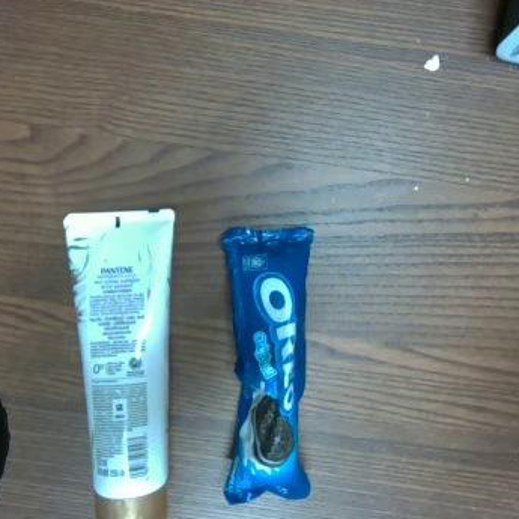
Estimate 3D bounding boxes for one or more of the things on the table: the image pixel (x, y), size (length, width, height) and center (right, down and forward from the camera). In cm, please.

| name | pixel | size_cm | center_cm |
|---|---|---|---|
| blue Oreo cookie packet | [268, 270] | [18.5, 5.7, 4.1] | [0.6, 7.1, 33.9] |

